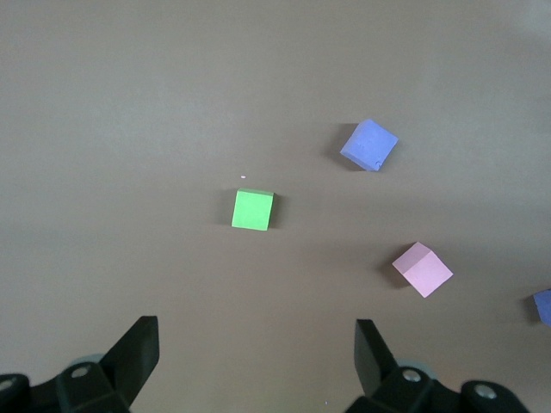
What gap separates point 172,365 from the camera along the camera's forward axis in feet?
2.13

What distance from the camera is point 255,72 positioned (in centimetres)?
57.1

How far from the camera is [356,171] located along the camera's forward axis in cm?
59.7

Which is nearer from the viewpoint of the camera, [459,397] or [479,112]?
[459,397]

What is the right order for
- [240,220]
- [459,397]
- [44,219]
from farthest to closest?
[44,219] → [240,220] → [459,397]

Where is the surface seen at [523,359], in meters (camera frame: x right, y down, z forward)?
(0.482, 0.294, 0.652)

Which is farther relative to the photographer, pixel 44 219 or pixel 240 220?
pixel 44 219

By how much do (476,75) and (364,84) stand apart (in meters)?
0.20

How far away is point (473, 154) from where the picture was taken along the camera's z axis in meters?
0.59

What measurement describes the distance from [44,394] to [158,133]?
53.8cm

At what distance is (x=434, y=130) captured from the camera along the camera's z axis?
586mm

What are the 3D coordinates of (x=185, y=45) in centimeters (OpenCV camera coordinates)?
(-15.7, -28.1, 56.3)

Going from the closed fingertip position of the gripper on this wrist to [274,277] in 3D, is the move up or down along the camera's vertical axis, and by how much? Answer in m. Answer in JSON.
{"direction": "down", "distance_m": 0.064}

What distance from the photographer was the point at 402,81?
574 millimetres

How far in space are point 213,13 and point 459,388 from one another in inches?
33.07

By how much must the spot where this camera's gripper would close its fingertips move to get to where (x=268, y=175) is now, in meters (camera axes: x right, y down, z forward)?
(-0.008, -0.123, 0.433)

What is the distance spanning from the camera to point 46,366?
64.8 cm

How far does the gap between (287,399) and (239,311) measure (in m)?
0.21

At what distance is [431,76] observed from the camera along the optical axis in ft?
1.88

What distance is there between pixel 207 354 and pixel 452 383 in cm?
48.8

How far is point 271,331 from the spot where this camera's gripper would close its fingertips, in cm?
50.7

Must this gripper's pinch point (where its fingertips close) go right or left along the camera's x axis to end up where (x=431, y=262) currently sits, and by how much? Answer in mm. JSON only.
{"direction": "right", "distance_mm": 268}

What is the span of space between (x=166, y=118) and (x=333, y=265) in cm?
40.0

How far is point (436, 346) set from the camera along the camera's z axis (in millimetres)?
648

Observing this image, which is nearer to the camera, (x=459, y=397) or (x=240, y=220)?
(x=459, y=397)

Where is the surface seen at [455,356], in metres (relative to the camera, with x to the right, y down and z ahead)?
(0.348, 0.288, 0.651)

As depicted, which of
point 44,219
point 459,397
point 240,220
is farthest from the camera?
point 44,219
